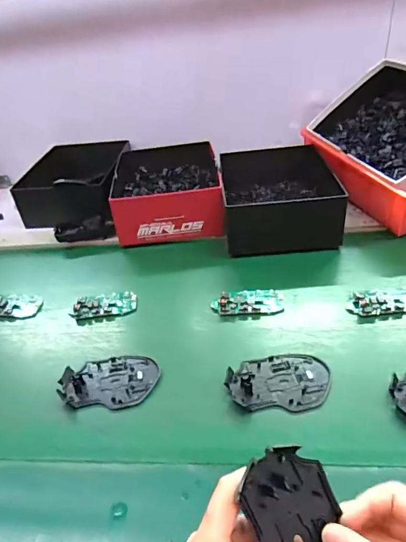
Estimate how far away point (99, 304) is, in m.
0.594
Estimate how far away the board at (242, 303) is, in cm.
56.9
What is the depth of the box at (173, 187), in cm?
78.9
